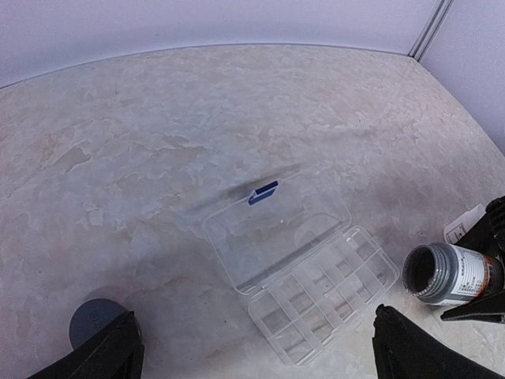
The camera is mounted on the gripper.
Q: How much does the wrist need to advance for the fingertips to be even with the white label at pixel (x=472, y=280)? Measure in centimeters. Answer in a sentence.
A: The remaining forward travel before the fingers are even with the white label at pixel (x=472, y=280) is 5.4 centimeters.
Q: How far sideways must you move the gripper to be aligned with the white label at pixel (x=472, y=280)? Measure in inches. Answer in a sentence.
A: The lateral move that lines the hand up with the white label at pixel (x=472, y=280) is 6.8 inches to the right.
